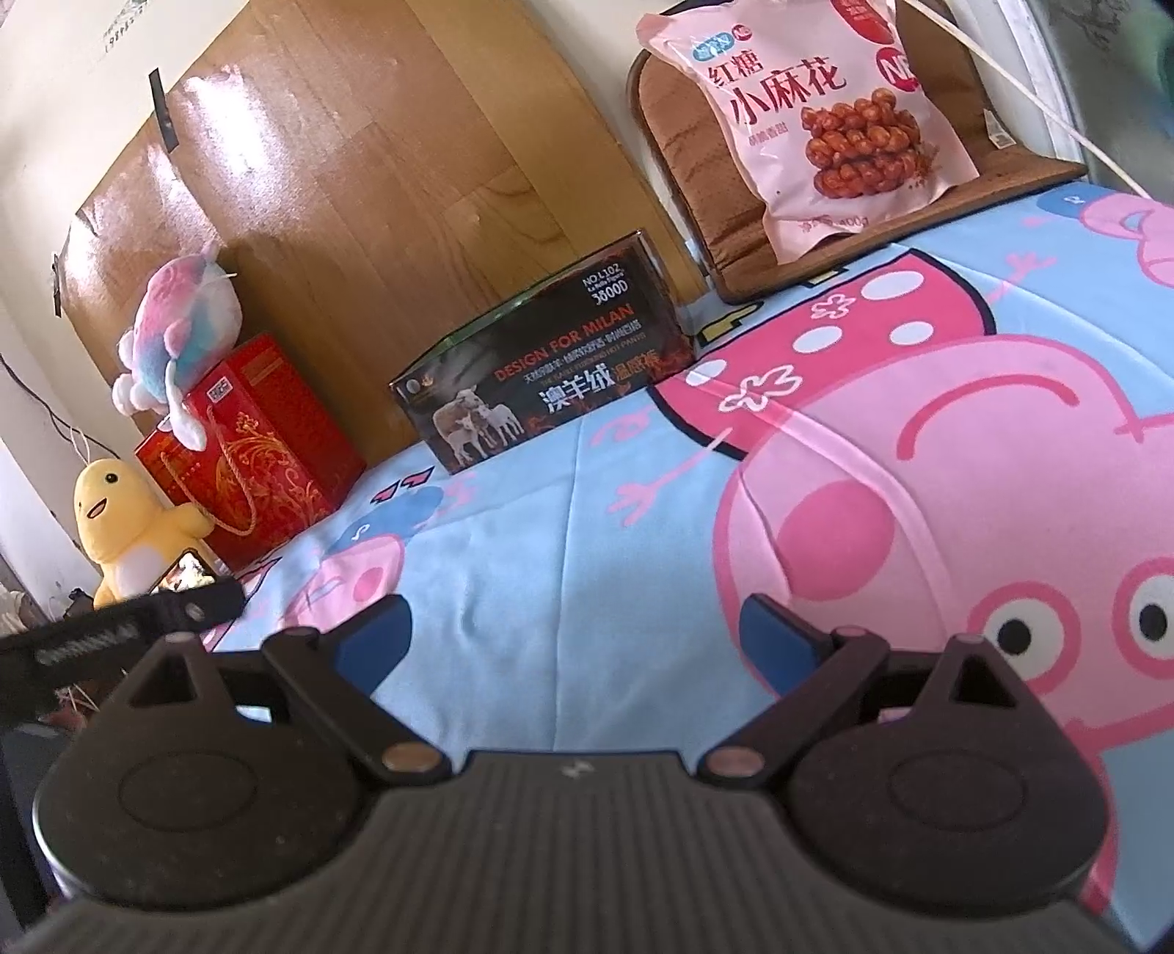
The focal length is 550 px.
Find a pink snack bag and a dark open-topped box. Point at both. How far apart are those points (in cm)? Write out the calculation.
Pink snack bag: at (815, 125), depth ≈ 31.2 cm
Dark open-topped box: at (542, 371), depth ≈ 34.1 cm
Gap in the image plane ≈ 27.1 cm
Depth gap = 34.1 − 31.2 = 2.9 cm
Straight-line distance = √(gap in the image plane² + depth gap²) = √(27.1² + 2.9²) = 27.3 cm
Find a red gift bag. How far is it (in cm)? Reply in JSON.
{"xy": [256, 456], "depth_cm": 48.1}
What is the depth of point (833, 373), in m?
0.227
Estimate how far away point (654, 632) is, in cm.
16.9
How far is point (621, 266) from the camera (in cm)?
30.0
